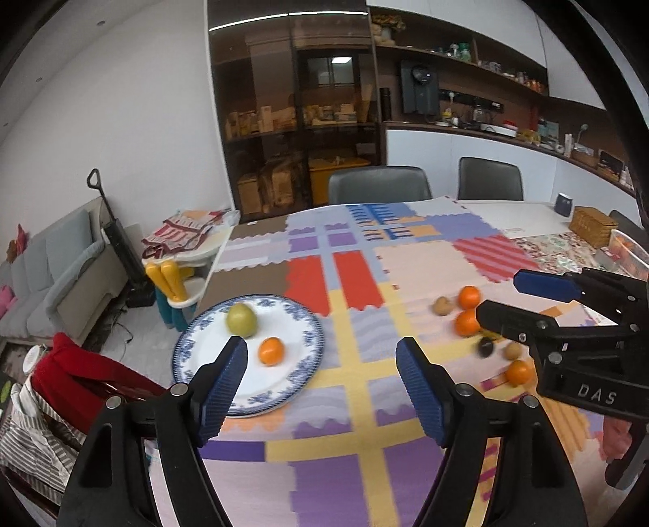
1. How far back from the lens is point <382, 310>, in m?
~0.368 m.
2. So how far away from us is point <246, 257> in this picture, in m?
~0.539 m.
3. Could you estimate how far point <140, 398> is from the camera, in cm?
~28.4 cm.
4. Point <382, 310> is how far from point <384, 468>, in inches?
~9.1 in.
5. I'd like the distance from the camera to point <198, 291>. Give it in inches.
~49.3 in.
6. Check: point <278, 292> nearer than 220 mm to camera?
No.
